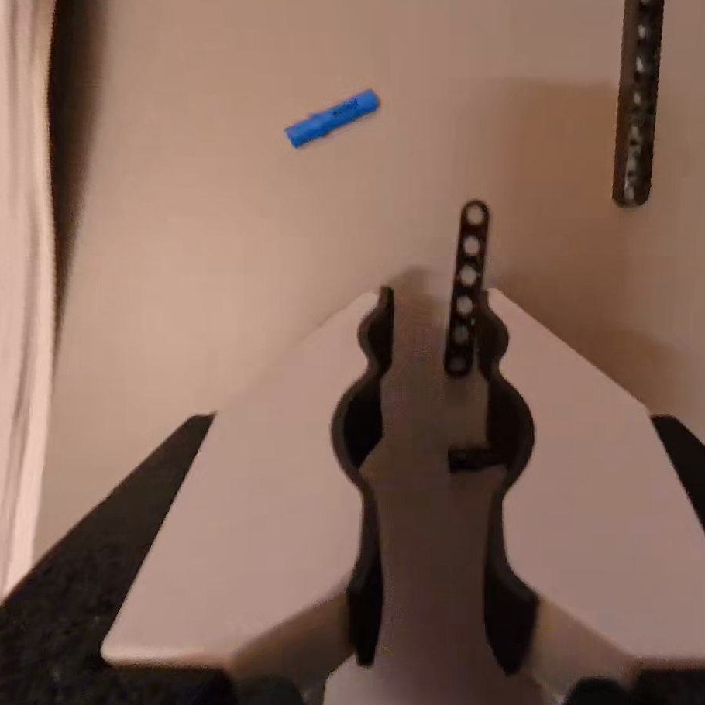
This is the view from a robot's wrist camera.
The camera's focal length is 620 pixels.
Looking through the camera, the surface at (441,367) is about 172 millimeters away.
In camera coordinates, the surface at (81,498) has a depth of 180 millimeters.
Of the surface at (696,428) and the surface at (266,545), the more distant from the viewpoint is the surface at (696,428).
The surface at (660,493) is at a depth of 77 millimeters.
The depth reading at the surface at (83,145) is 165 millimeters.
